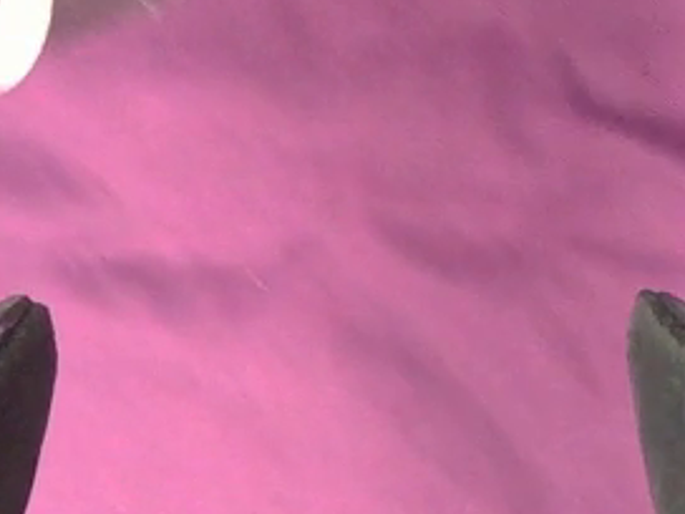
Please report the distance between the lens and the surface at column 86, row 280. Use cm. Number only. 30.8
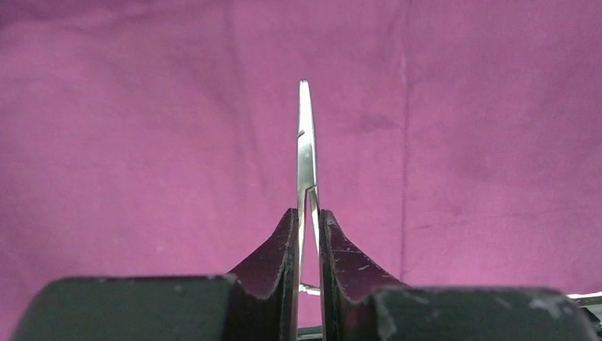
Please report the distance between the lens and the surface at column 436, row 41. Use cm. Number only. 20.3
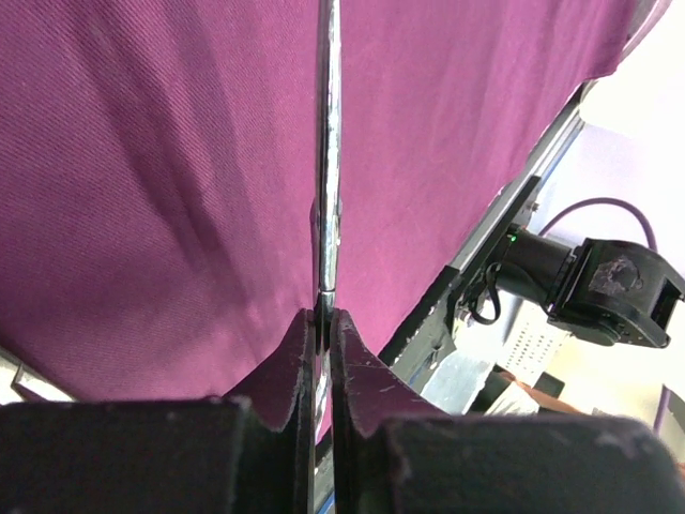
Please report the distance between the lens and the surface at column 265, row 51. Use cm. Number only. 11.9
